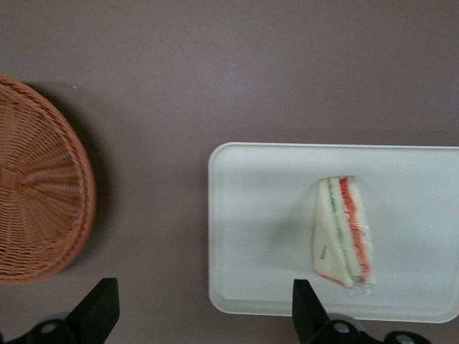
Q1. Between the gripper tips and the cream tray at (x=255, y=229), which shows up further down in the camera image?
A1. The gripper tips.

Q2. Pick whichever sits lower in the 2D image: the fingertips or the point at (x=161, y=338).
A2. The point at (x=161, y=338).

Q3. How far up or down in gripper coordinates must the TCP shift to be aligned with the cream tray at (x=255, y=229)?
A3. Down 0.055 m.

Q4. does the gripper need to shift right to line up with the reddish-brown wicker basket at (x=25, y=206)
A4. No.

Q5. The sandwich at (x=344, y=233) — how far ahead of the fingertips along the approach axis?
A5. 0.182 m.

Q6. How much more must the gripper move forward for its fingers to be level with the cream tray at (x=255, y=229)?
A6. 0.268 m.

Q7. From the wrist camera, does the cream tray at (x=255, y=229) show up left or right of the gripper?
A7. Right.

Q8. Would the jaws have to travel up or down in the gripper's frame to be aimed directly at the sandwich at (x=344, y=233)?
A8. Down.

